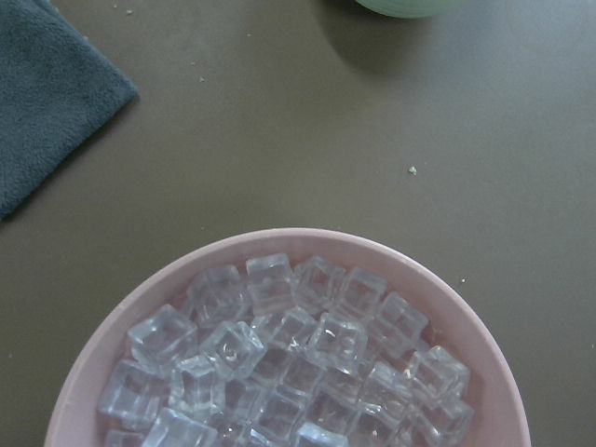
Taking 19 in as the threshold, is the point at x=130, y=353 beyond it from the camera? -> nope
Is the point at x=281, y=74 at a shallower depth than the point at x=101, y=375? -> nope
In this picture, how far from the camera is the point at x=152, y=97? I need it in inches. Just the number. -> 11.3
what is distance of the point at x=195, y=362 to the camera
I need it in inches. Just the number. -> 8.2
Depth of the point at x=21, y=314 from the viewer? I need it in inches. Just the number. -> 10.3
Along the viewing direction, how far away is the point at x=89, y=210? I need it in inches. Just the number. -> 10.8
